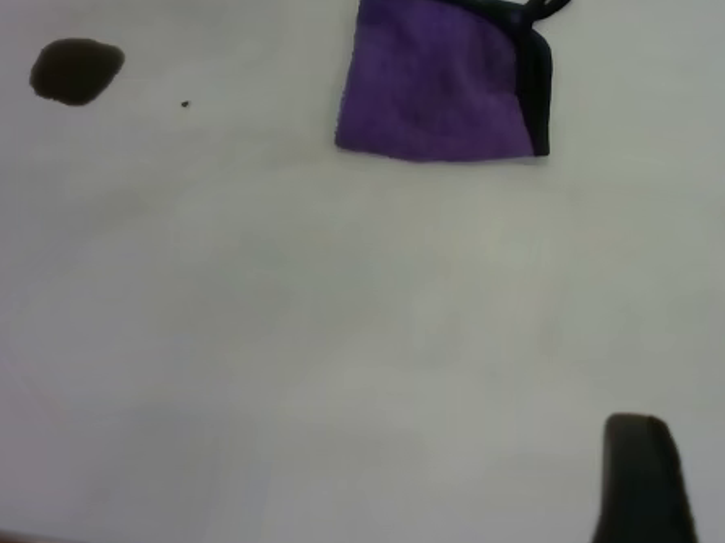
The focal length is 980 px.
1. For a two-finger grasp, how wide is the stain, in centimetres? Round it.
5 centimetres.
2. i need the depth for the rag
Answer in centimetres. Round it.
57 centimetres.
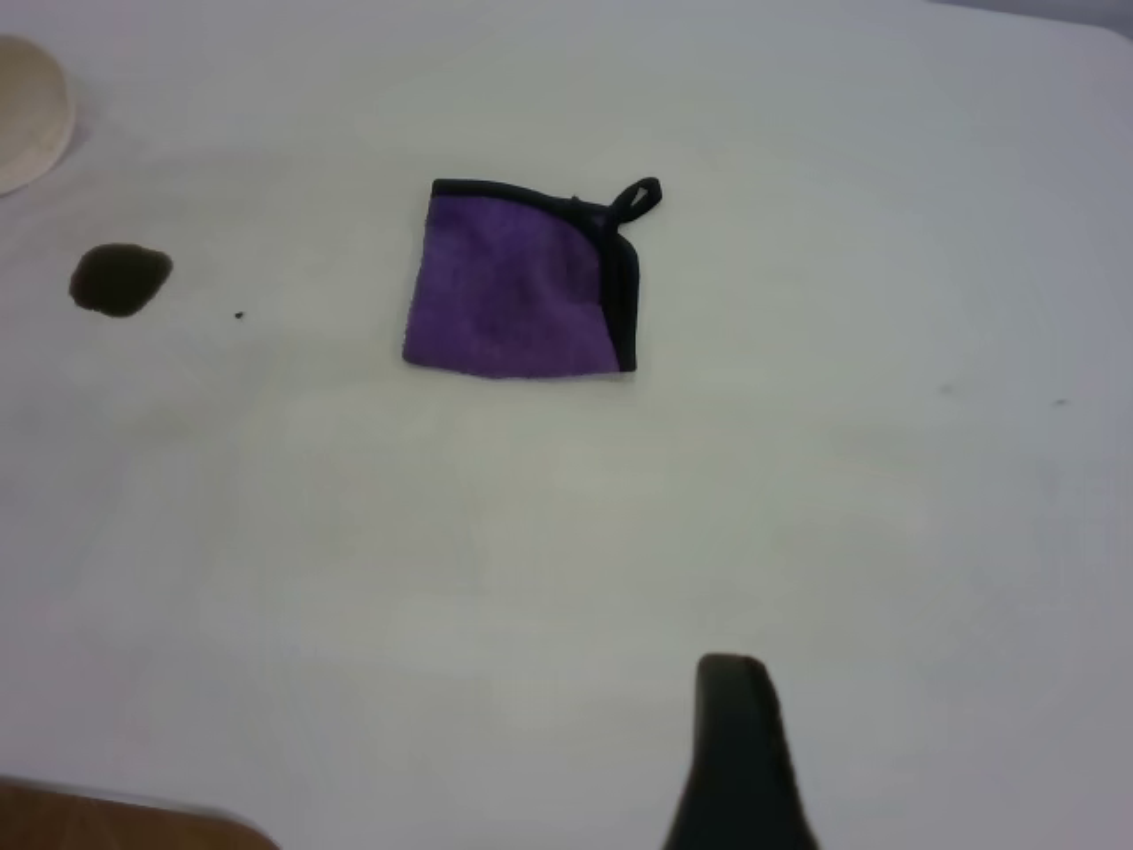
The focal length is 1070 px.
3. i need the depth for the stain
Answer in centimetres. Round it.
58 centimetres.
